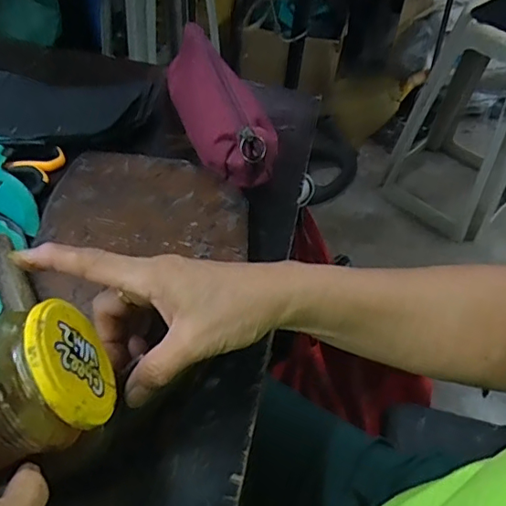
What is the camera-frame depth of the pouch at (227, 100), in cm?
54.1
